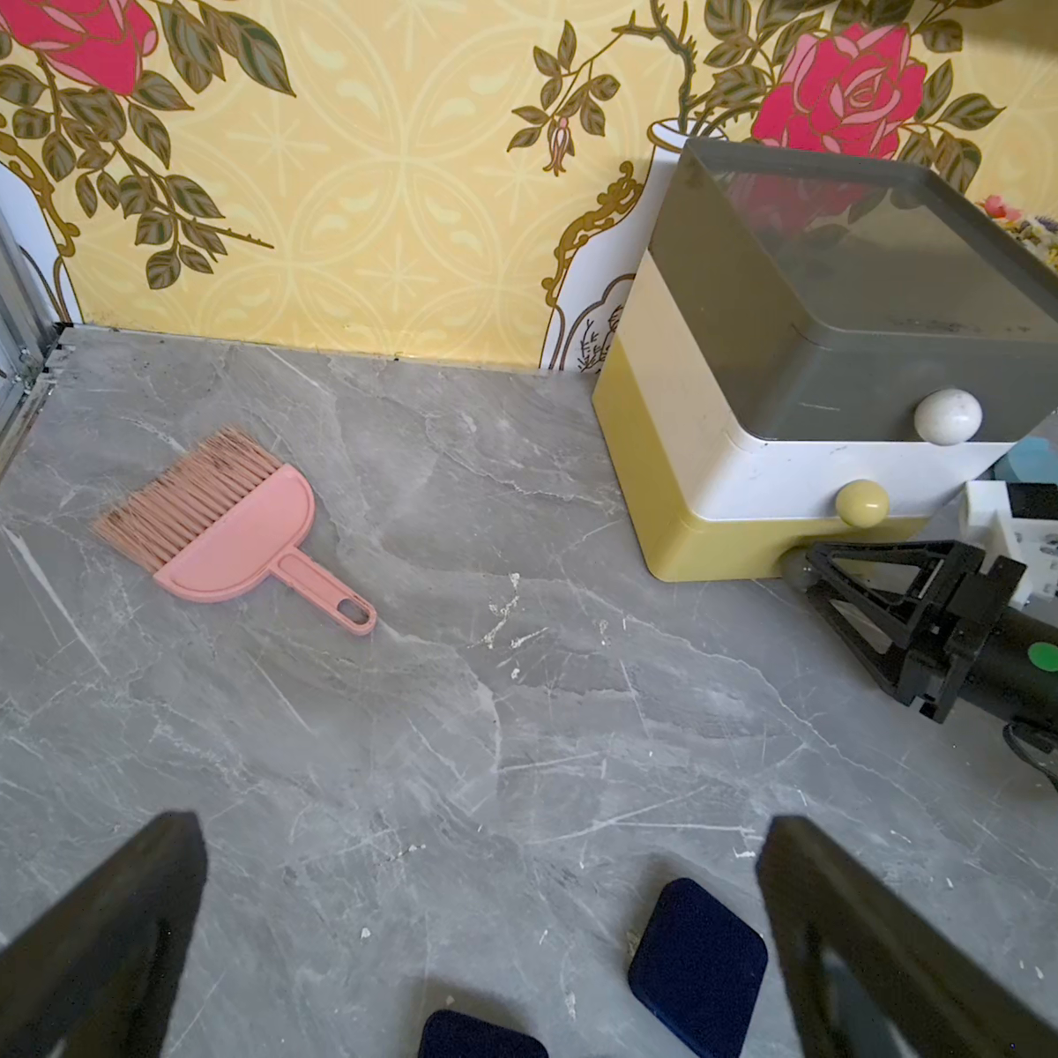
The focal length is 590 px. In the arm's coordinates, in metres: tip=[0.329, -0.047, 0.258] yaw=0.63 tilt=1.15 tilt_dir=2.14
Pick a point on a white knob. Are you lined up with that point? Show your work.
White knob: pixel (951, 413)
Going straight down, the gripper lands at: (398, 965)
Error right in the picture ≈ 0.263 m
Error up in the picture ≈ 0.209 m
Picture right, in the arm's axes = (cos(yaw), sin(yaw)) = (cos(0.63), sin(0.63)) = (0.808, 0.589)
Picture up, in the arm's axes = (-sin(yaw), cos(yaw)) = (-0.589, 0.808)
Move = error right · picture right + error up · picture up = 0.263 · (0.808, 0.589) + 0.209 · (-0.589, 0.808) = (0.089, 0.324) m
Target = tip + move = (0.329, -0.047) + (0.089, 0.324) = (0.418, 0.277) m
Length of the move = √(0.089² + 0.324²) = 0.336 m
Lined up (within 0.02 m)? 0.336 ≥ 0.02, so no
